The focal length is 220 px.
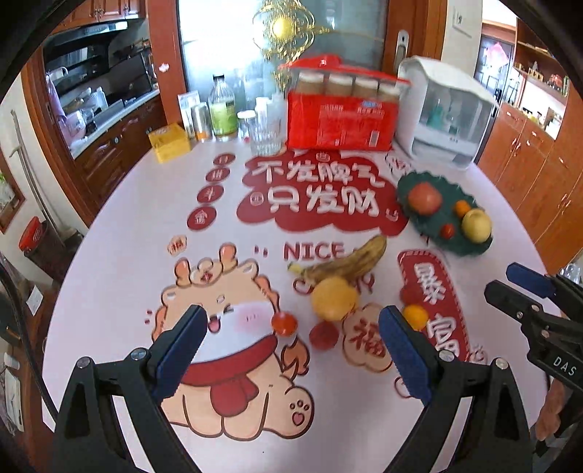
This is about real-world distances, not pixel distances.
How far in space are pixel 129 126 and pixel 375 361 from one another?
1.87 meters

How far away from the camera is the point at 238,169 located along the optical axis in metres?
0.47

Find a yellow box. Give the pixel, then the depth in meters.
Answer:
[169,142], 0.489 meters

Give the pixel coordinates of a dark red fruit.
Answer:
[323, 335]

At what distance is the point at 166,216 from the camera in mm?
379

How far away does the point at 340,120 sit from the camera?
0.45 metres

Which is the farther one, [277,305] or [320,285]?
[277,305]

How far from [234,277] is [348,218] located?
0.21m

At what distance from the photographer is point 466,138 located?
42.4 cm

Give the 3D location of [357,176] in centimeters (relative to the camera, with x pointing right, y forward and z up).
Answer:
(14.7, 45.7, 15.4)

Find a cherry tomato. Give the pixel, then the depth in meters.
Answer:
(283, 323), 0.243 meters

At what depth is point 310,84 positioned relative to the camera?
0.39 m

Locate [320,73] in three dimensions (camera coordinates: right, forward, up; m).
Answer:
(0.066, 0.378, 0.377)

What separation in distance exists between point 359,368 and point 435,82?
60.0 centimetres

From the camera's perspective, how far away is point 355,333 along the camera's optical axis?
0.836 ft

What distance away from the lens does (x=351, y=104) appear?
41.9cm

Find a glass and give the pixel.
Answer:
[266, 135]

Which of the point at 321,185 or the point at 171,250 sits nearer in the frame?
the point at 171,250

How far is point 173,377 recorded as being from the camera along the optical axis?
0.228ft

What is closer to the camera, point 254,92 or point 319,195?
point 319,195

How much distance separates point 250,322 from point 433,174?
1.874ft
